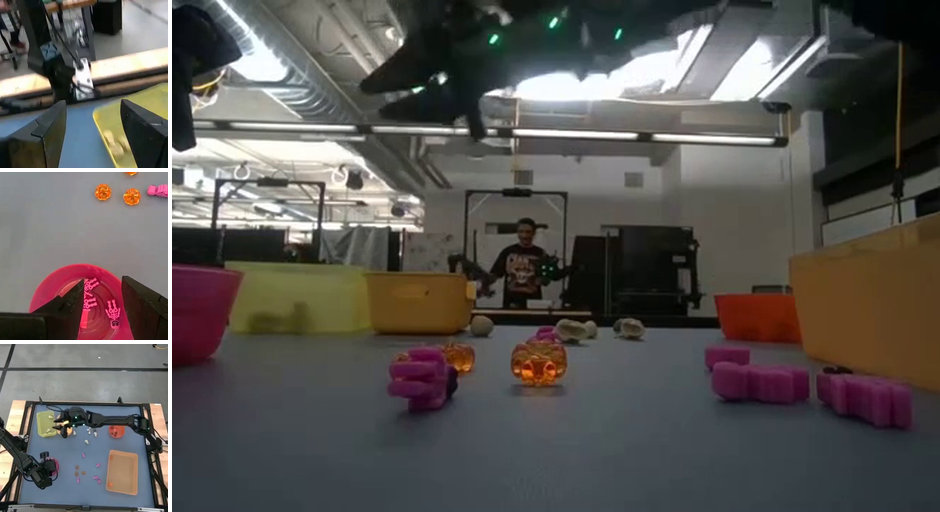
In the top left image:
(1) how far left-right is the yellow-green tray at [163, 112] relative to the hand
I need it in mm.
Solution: 185 mm right.
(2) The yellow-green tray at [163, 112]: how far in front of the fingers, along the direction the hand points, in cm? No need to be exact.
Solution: 21 cm.
